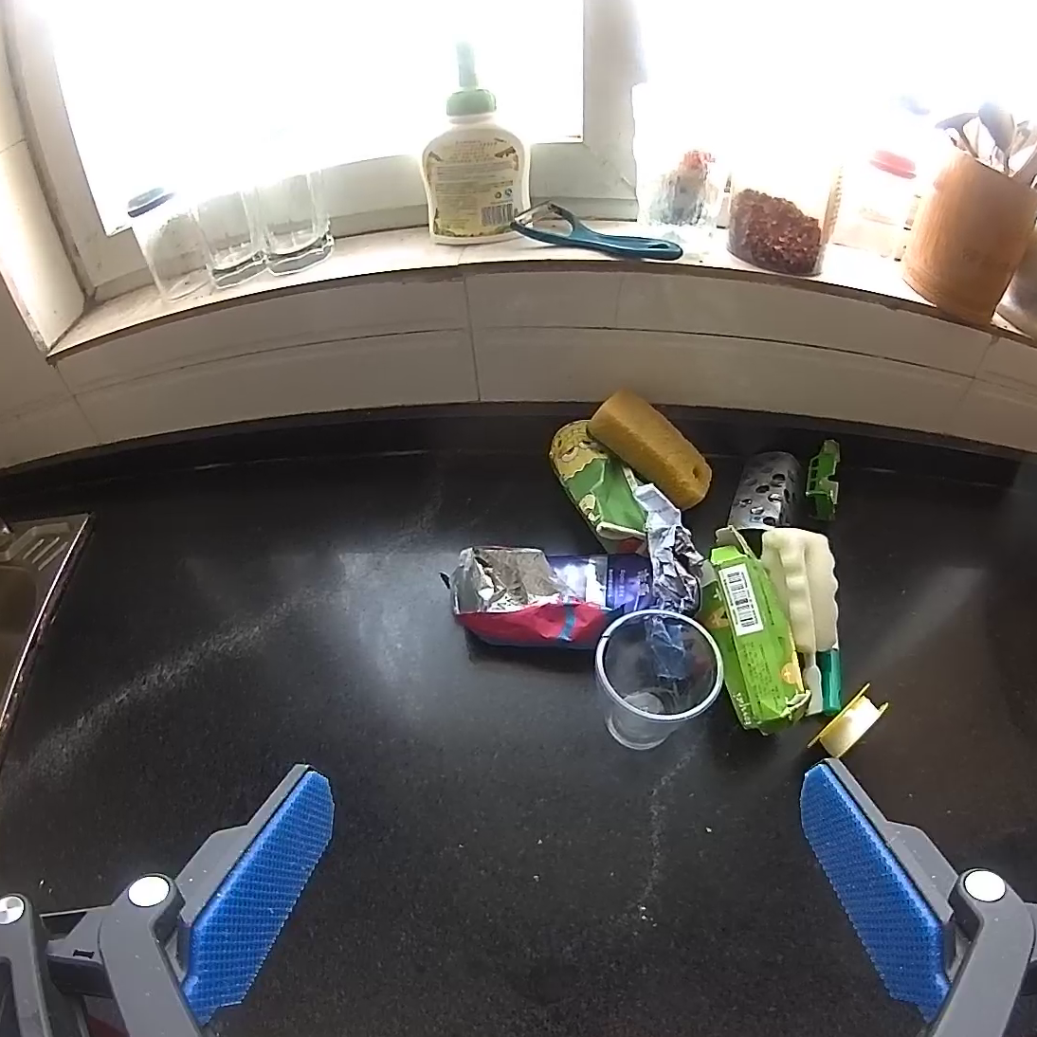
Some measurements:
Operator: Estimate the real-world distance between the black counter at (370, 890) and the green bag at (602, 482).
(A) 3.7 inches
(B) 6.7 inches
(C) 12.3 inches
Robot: C
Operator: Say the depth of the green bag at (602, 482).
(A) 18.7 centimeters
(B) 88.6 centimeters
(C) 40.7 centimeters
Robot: C
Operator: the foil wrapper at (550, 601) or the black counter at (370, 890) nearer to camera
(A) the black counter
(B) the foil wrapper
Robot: A
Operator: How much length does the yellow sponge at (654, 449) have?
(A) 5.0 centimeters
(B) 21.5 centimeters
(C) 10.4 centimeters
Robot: C
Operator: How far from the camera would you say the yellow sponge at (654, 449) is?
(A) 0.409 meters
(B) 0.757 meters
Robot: A
